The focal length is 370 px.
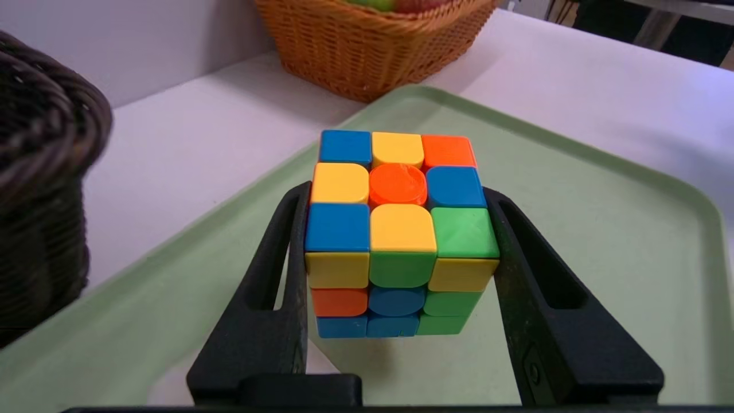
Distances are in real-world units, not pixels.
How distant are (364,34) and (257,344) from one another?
10.04 inches

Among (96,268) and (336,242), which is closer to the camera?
(336,242)

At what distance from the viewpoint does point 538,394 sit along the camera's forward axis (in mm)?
84

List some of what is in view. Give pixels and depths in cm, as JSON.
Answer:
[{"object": "cube", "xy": [401, 230], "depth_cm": 11.4}]

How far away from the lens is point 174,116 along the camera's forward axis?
0.30 m

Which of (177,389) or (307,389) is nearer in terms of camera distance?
(307,389)

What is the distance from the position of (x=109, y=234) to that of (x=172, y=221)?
34mm

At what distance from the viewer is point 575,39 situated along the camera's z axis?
550 mm

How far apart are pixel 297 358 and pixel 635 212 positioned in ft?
0.92

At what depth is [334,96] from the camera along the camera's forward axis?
353 mm

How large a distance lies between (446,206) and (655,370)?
0.07m

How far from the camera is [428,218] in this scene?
11.8 centimetres

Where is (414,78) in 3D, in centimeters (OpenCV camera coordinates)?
(4.9, -13.1, 37.1)

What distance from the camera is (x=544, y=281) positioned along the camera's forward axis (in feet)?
0.33

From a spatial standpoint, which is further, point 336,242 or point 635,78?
point 635,78

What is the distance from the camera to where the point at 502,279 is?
109mm

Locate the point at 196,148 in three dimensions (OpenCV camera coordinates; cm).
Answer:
(-12.7, -4.5, 27.5)

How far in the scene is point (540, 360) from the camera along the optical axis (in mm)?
84
